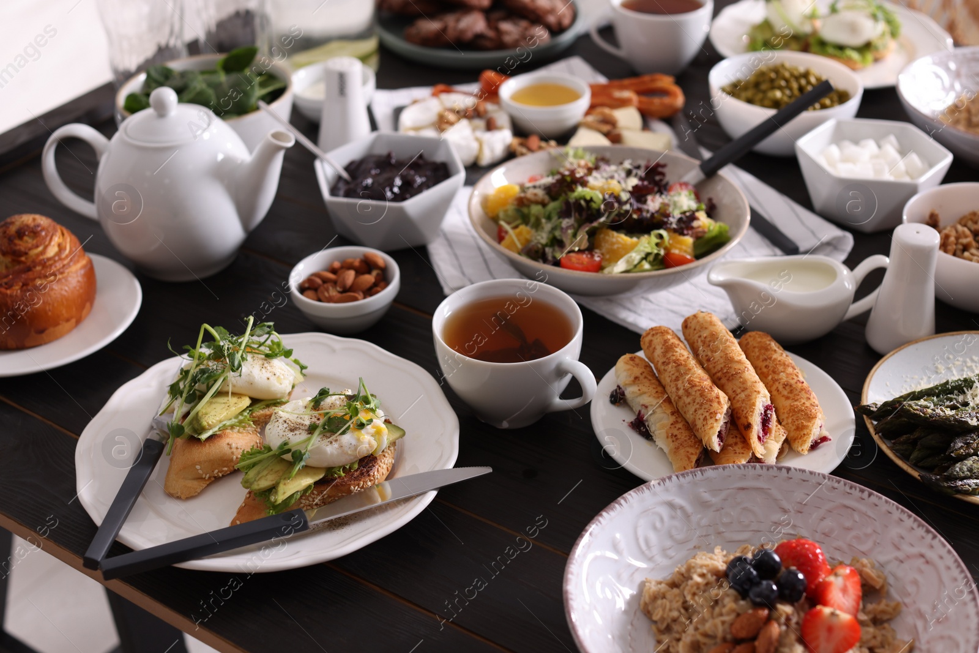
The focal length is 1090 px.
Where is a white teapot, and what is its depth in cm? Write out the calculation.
Pixel: (174, 187)
Edge pixels: (42, 169), (273, 197)
Size in the image = √((273 - 42)² + (197 - 169)²) = 233 px
Real size ≈ 19.2 cm
Distance from the camera = focal length × real size / size in the image = 1090 × 19.2 / 233 = 89.8 cm
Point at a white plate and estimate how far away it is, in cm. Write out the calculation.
Pixel: (227, 491)
Edge pixels: (81, 494), (456, 421)
Size in the image = √((456 - 81)² + (494 - 421)²) = 382 px
Real size ≈ 26.2 cm
Distance from the camera = focal length × real size / size in the image = 1090 × 26.2 / 382 = 74.8 cm
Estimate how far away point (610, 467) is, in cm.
76.2
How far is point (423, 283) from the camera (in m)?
0.955
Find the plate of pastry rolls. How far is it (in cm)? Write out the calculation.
Pixel: (719, 403)
Edge pixels: (595, 396), (852, 411)
Size in the image = √((852 - 595)² + (411 - 396)²) = 257 px
Real size ≈ 17.9 cm
Distance from the camera = focal length × real size / size in the image = 1090 × 17.9 / 257 = 75.9 cm
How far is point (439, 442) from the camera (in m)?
0.747
